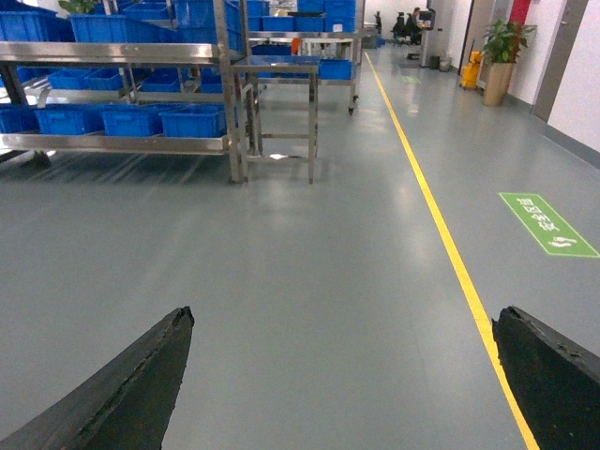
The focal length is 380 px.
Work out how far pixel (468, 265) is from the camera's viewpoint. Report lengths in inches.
71.1 inches

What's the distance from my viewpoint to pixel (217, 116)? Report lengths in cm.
238.3 centimeters

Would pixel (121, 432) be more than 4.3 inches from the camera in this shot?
no

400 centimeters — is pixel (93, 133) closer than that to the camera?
yes

